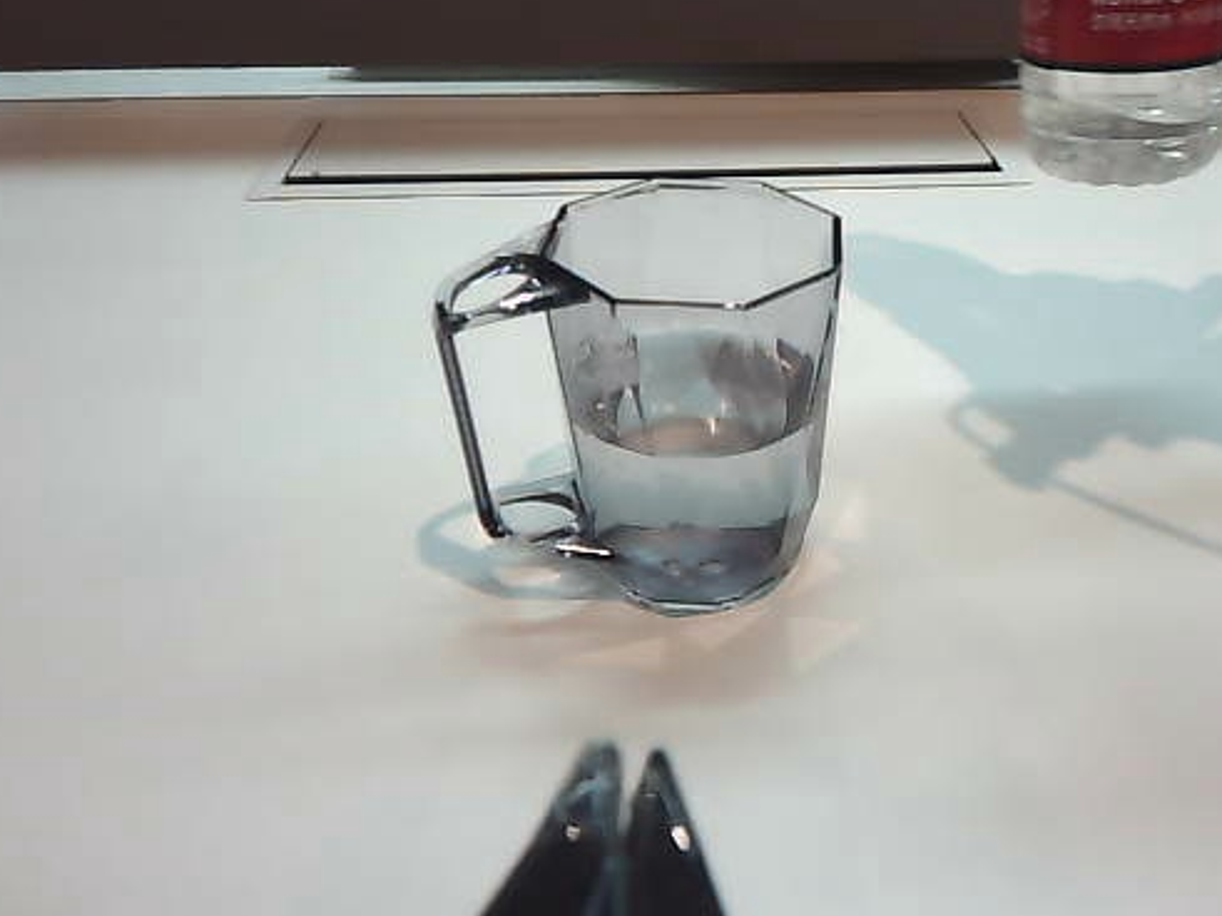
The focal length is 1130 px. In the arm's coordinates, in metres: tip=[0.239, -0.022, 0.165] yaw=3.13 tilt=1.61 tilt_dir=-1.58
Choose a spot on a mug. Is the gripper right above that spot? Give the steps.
Mug: at (698, 392)
Where the gripper would land: below the picture
Error right in the picture: about -0.003 m
Error up in the picture: about 0.175 m
Picture right, in the arm's axes = (cos(yaw), sin(yaw)) = (cos(3.13), sin(3.13)) = (-1.000, 0.012)
Picture up, in the arm's axes = (-sin(yaw), cos(yaw)) = (-0.012, -1.000)
Move = error right * picture right + error up * picture up = -0.003 * (-1.000, 0.012) + 0.175 * (-0.012, -1.000) = (0.001, -0.175) m
Target = tip + move = (0.239, -0.022) + (0.001, -0.175) = (0.240, -0.197) m
Distance to move = sqrt(0.001^2 + (-0.175)^2) = 0.175 m
Lined up (within 0.02 m)? 0.175 >= 0.02, so no
